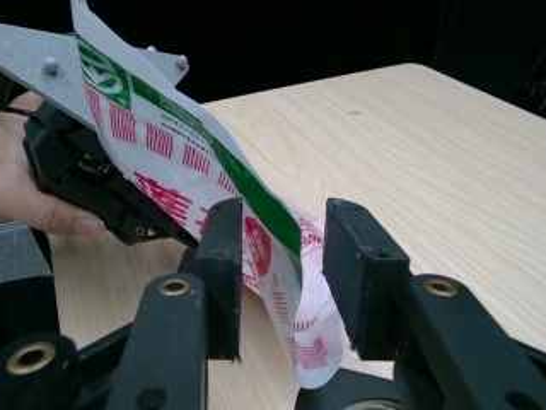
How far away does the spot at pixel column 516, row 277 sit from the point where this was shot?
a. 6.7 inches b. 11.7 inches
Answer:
b.
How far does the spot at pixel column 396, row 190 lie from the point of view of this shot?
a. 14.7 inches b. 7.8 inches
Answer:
a.
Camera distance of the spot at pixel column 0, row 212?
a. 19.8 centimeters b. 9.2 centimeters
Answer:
a.
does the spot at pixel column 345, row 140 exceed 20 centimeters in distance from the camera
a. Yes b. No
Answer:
a.
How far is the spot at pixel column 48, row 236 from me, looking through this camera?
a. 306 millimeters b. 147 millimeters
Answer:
a.
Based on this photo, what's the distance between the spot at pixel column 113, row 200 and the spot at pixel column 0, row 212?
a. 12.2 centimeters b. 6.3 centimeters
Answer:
b.
